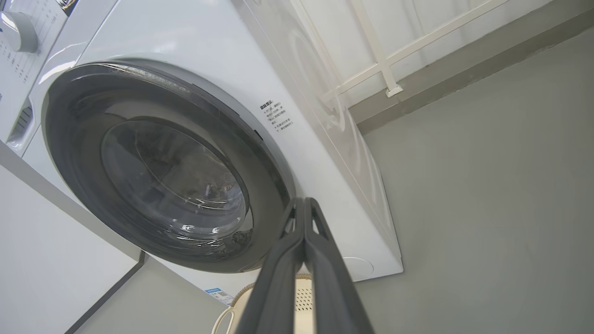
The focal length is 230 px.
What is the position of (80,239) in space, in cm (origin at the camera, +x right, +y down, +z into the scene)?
(-124.0, 41.8, 124.0)

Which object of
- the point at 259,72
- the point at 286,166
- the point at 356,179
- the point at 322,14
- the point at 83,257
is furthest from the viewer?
the point at 83,257

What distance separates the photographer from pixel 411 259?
509mm

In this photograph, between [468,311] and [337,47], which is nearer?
[468,311]

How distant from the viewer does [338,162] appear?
0.365m

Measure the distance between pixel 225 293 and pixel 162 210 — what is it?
307 millimetres

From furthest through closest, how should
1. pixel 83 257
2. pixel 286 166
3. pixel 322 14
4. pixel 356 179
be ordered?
pixel 83 257 → pixel 322 14 → pixel 356 179 → pixel 286 166

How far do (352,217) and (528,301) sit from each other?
30.3 cm

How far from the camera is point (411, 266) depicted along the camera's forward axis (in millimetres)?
500

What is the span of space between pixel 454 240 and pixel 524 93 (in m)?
0.584

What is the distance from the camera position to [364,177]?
498 millimetres

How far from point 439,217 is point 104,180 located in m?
0.749

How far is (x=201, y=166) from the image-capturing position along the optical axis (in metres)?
0.444

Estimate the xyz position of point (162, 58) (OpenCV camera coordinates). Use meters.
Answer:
(-0.179, -0.144, 0.296)

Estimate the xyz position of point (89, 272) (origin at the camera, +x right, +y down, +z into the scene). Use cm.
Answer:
(-122.8, 62.6, 128.3)

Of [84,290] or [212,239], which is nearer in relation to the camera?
[212,239]

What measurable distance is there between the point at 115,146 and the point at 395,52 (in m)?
1.022

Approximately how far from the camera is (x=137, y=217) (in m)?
0.498

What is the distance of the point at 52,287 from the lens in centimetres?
122.3

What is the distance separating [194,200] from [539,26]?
1.302 metres

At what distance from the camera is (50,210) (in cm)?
116.2

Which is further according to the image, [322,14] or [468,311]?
[322,14]

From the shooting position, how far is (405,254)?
1.718 feet
